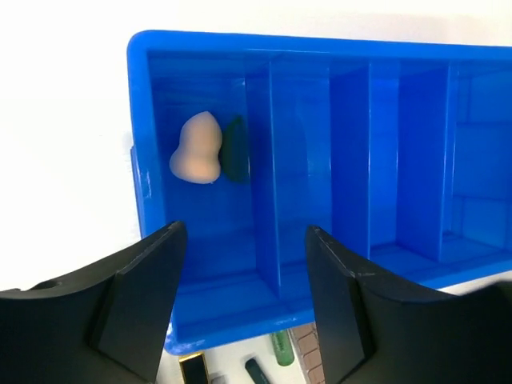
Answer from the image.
Q: Does the blue bin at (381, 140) lie left or right of the jaws?
A: Right
Q: What is the forward (approach-axis) distance from the jaw tips to the blue bin?
A: 6.6 inches
